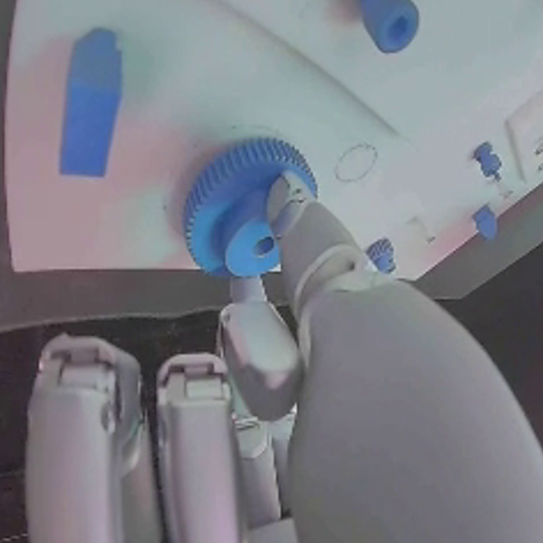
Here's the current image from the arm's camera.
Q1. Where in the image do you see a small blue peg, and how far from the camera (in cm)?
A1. (385, 10), 6.4 centimetres

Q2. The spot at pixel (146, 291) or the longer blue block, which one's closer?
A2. longer blue block

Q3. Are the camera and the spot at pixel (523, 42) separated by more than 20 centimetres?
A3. No.

